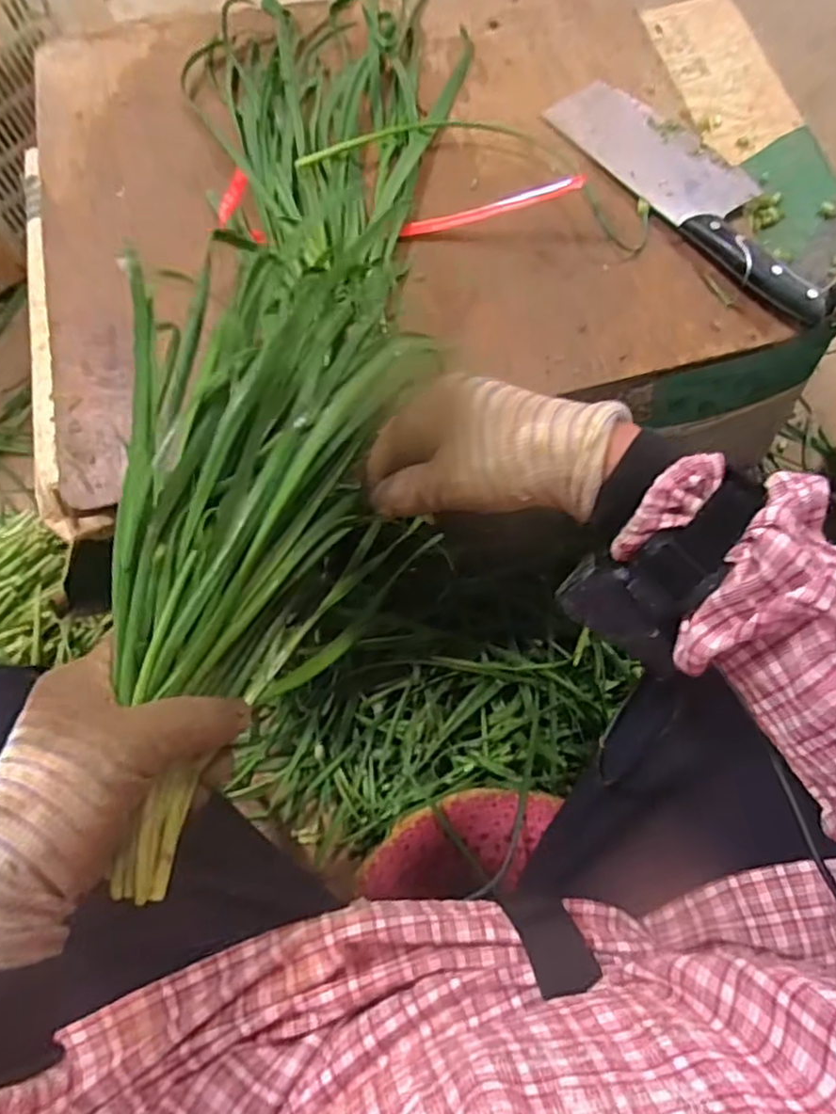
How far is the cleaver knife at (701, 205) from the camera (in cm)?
50.4
